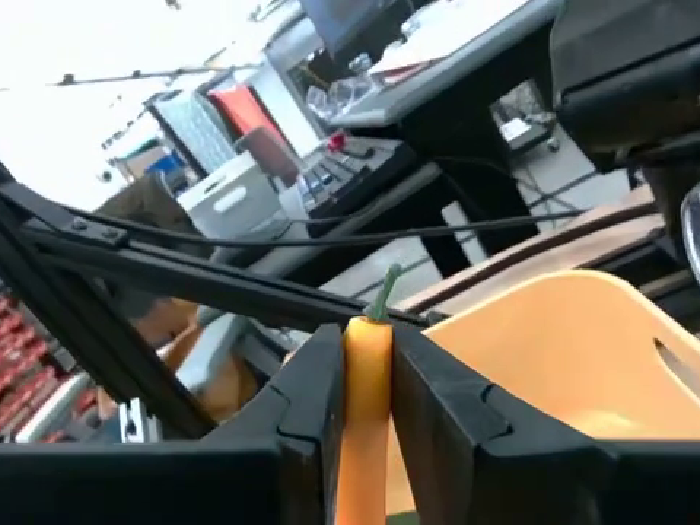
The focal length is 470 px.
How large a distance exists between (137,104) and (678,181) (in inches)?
127.46

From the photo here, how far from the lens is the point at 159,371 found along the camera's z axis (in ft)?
1.05

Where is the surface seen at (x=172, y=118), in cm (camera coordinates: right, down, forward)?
(-58.6, -47.4, 152.6)

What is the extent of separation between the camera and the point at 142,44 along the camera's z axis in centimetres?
284.4

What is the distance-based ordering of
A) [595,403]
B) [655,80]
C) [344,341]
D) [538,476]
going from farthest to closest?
[595,403] > [655,80] > [344,341] > [538,476]

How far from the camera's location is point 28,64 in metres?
2.72

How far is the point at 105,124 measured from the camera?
2.92 metres

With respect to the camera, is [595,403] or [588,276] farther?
[595,403]

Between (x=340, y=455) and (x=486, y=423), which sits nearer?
(x=486, y=423)

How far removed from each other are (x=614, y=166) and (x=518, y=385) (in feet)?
0.43

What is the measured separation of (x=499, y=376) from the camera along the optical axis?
245 mm

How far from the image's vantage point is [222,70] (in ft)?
9.65

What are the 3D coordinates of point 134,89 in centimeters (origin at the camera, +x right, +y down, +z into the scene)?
(-136.3, -109.3, 290.6)

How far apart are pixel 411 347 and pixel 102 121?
11.026ft

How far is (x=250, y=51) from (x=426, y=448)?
124.62 inches

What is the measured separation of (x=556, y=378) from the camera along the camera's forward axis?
0.24 m

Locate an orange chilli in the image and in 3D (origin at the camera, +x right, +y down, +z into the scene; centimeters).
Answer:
[366,393], at (0.3, 2.6, 9.5)

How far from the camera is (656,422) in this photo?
7.72 inches
